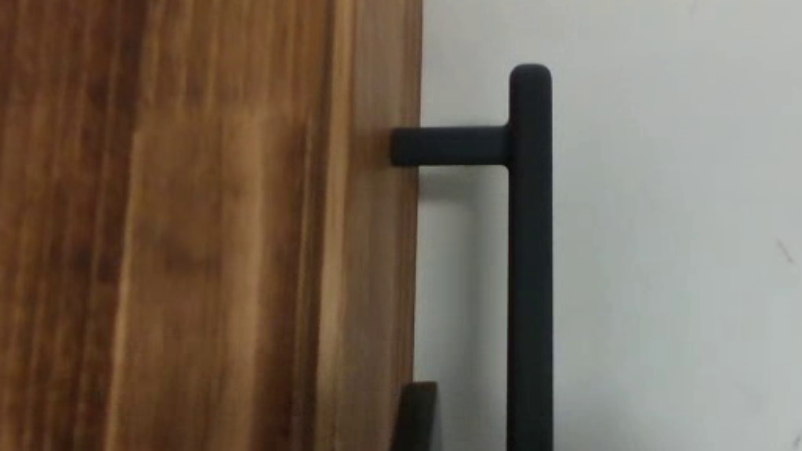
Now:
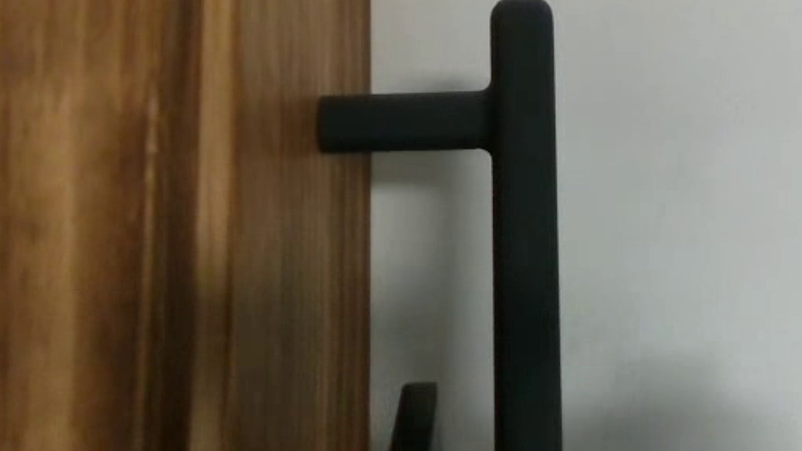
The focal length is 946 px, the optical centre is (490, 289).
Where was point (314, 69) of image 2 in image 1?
[389, 109]
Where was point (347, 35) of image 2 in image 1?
[407, 88]
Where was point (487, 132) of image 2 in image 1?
[506, 153]
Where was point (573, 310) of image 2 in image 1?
[566, 290]
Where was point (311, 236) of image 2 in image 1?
[385, 222]
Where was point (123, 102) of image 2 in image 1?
[290, 124]
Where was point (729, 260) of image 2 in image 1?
[680, 254]
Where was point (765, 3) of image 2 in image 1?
[709, 71]
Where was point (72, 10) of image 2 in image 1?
[259, 68]
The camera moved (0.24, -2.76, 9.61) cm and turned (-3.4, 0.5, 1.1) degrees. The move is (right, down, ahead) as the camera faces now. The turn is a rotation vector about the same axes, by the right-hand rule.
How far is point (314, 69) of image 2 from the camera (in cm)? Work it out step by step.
In image 1: (389, 109)
Lens distortion: small
Corrected for the turn = (389, 109) rotated by (3.4, -0.5, -1.1) degrees = (375, 52)
Disparity in x = 375 - 314 = 61 px
Pixels from centre = 375 - 490 = -115 px
Depth = (focal length * move right - pixels from centre * move ahead) / disparity = (946 * 0.24 - (-115) * 9.61) / 61 = (227.04 - (-1105.15)) / 61 = 1332.19 / 61 = 21.8 cm
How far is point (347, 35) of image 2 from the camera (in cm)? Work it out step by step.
In image 1: (407, 88)
Lens distortion: small
Corrected for the turn = (407, 88) rotated by (3.4, -0.5, -1.1) degrees = (393, 30)
Disparity in x = 393 - 347 = 46 px
Pixels from centre = 393 - 490 = -97 px
Depth = (focal length * move right - pixels from centre * move ahead) / disparity = (946 * 0.24 - (-97) * 9.61) / 46 = (227.04 - (-932.17)) / 46 = 1159.21 / 46 = 25.2 cm
